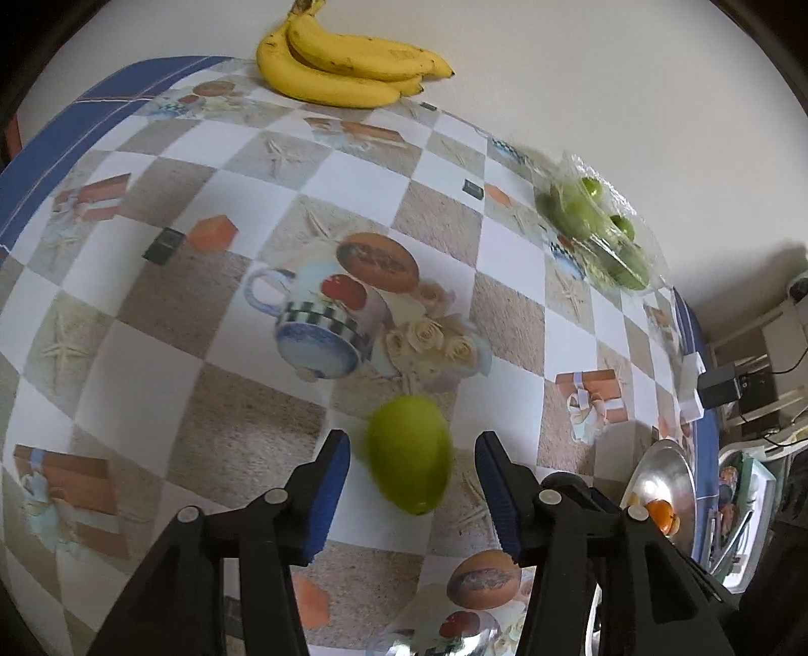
- depth at the green round fruit at [408, 431]: 5 inches
